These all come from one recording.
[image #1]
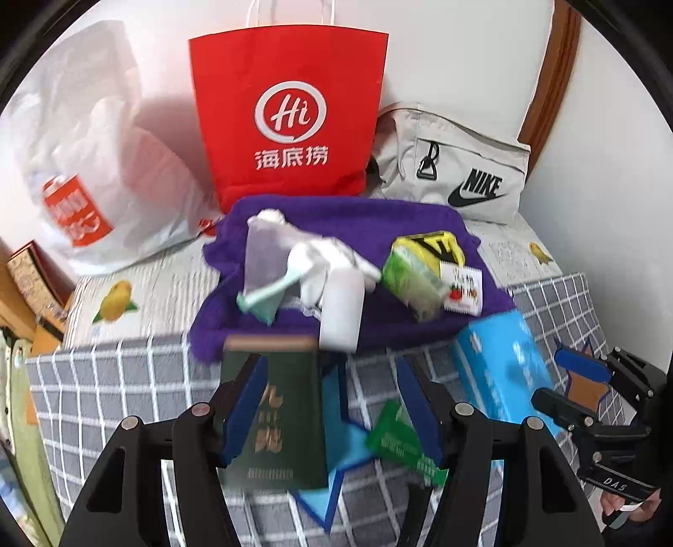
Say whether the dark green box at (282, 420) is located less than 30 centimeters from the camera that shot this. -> Yes.
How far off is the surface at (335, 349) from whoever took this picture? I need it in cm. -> 20.0
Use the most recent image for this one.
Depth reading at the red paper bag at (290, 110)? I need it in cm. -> 24.8
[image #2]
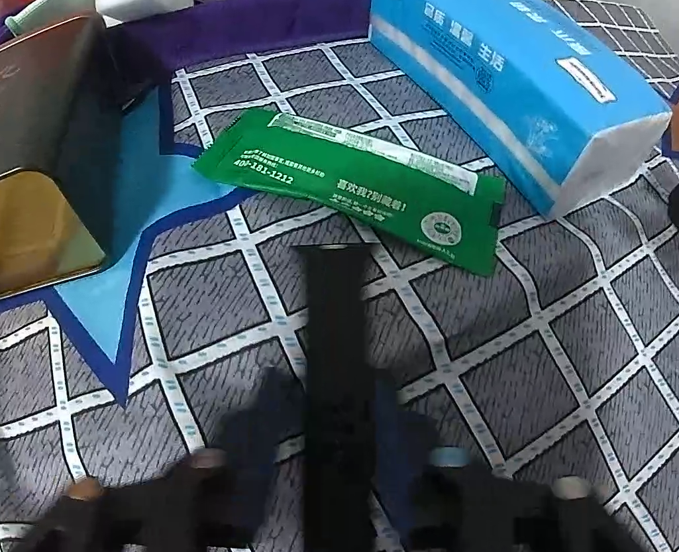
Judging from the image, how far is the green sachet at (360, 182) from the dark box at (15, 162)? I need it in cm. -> 12.7
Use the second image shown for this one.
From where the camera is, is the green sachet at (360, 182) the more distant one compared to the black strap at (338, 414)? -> Yes.
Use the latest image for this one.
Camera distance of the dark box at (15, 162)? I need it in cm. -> 8.9
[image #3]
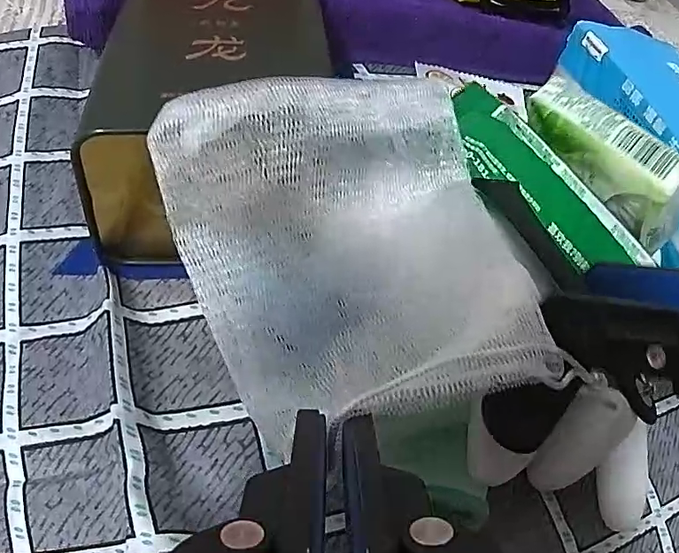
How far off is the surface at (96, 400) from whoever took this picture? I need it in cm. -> 14.7
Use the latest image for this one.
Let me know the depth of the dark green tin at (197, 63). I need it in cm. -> 15.3
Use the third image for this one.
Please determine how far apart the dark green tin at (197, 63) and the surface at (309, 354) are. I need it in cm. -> 9.4
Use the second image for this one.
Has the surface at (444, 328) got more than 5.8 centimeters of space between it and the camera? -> Yes.
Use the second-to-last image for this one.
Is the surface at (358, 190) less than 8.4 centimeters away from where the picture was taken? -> No.
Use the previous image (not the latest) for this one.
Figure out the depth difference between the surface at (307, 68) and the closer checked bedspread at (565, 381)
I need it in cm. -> 7.9
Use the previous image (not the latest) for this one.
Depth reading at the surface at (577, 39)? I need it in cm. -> 14.4
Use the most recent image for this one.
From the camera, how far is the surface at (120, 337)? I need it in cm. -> 15.8
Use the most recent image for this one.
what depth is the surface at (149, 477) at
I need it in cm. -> 13.3
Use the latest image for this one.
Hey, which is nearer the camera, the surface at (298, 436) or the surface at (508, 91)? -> surface at (298, 436)
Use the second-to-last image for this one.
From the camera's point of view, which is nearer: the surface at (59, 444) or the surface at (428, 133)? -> surface at (59, 444)
